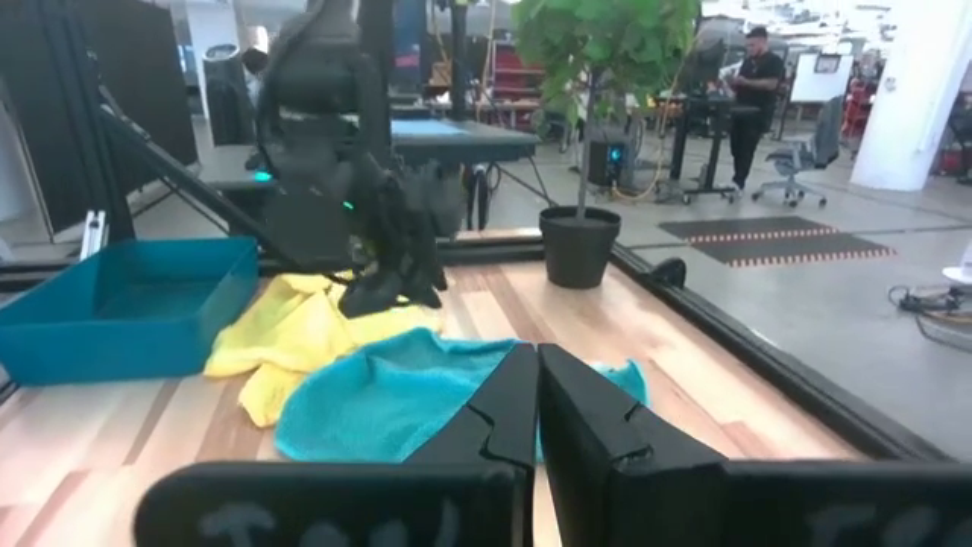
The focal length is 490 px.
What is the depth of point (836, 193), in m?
5.093
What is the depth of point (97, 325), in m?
0.445
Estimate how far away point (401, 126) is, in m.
1.300
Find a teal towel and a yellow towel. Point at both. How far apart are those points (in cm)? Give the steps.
Teal towel: pixel (372, 404), depth ≈ 44.1 cm
Yellow towel: pixel (292, 335), depth ≈ 53.8 cm
Gap across the image ≈ 12.2 cm
Depth gap = 53.8 - 44.1 = 9.7 cm
Straight-line distance = sqrt(gap across the image^2 + depth gap^2) = sqrt(12.2^2 + 9.7^2) = 15.6 cm
